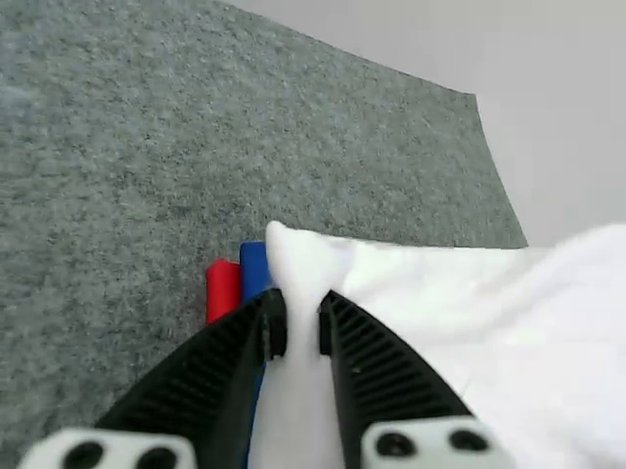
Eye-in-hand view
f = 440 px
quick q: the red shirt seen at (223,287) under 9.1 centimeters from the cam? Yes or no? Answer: no
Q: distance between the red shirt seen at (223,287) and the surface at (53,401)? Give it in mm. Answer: 81 millimeters
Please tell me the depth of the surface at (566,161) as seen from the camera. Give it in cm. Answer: 40.4 centimeters
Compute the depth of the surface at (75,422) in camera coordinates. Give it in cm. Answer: 17.5 centimeters
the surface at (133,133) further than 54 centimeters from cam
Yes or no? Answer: no
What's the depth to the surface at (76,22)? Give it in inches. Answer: 10.6 inches
